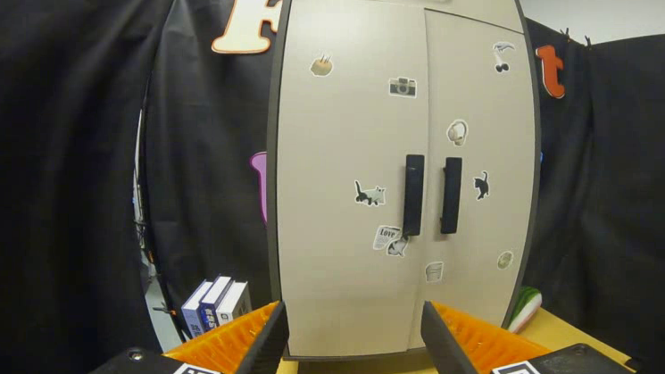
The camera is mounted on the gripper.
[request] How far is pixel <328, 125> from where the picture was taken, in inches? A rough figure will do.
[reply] 17 in.
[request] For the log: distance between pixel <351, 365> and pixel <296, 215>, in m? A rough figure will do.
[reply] 0.51 m.
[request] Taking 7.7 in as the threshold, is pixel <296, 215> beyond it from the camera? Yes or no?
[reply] Yes.
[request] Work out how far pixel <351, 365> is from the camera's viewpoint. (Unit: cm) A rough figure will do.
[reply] 61 cm.
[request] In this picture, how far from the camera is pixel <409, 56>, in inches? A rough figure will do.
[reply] 17 in.
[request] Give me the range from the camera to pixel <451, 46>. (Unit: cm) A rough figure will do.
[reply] 43 cm.
